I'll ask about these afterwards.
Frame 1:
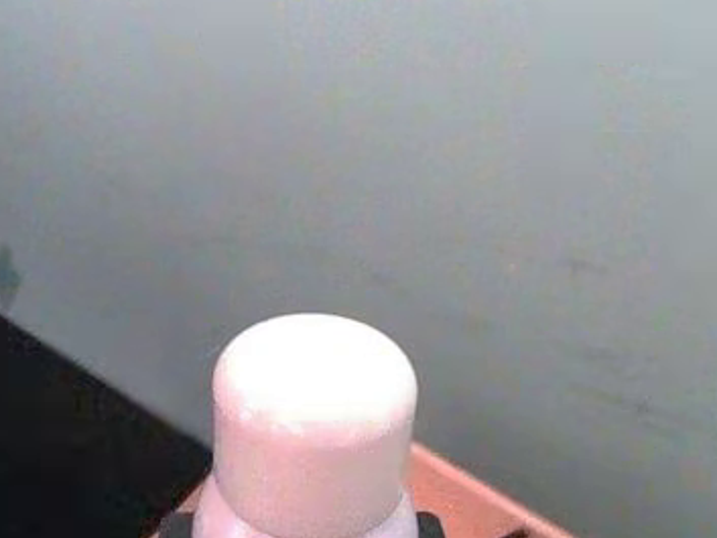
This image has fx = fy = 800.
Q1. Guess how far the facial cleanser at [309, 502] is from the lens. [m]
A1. 0.122 m from the camera.

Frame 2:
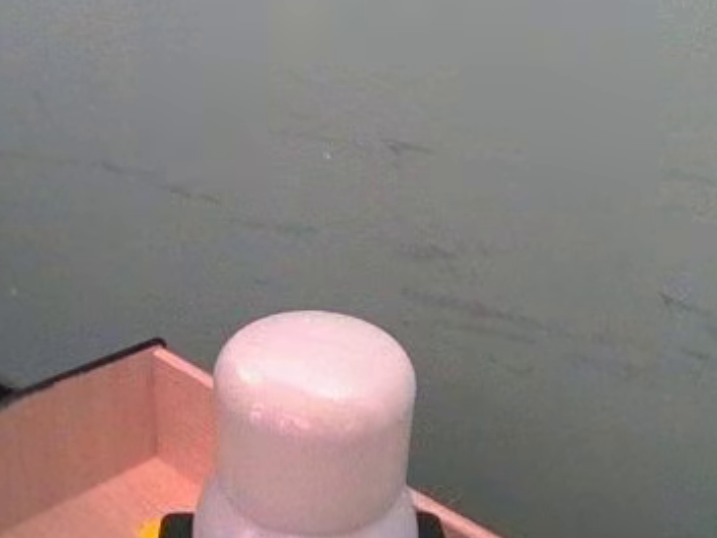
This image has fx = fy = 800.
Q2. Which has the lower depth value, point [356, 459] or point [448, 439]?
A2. Point [356, 459], it seems.

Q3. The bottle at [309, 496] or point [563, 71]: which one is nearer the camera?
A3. Pretty sure it's the bottle at [309, 496].

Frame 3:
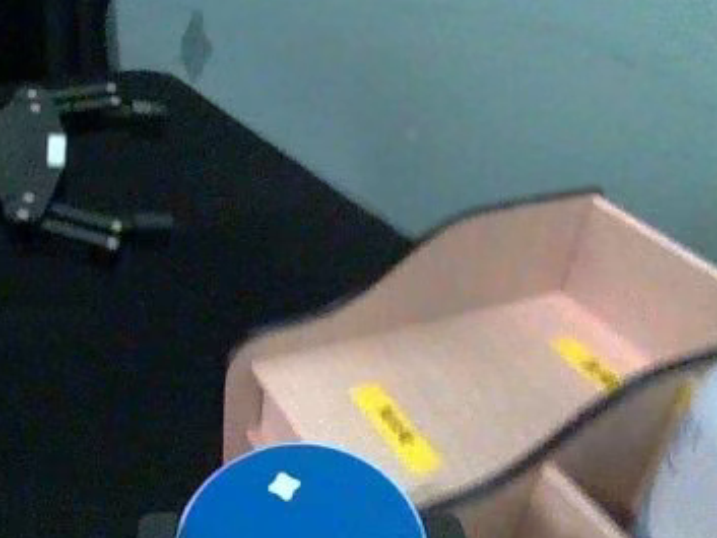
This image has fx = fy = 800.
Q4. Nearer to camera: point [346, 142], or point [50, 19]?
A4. The closer one is point [346, 142].

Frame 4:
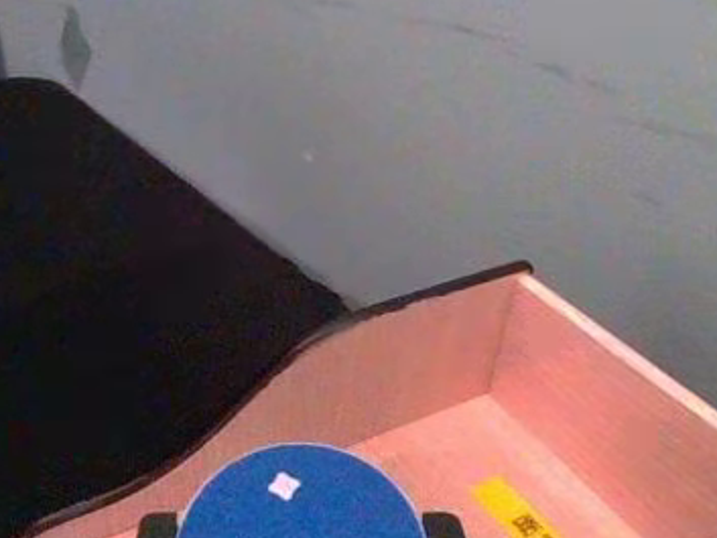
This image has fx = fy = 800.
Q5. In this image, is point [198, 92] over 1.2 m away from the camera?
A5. no

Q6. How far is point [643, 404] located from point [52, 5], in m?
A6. Best guess: 0.660 m.

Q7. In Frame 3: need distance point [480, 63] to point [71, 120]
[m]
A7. Roughly 0.262 m.

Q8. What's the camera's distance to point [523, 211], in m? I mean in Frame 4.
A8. 0.366 m or so.

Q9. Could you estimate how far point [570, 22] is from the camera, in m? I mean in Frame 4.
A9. I'd estimate 0.318 m.

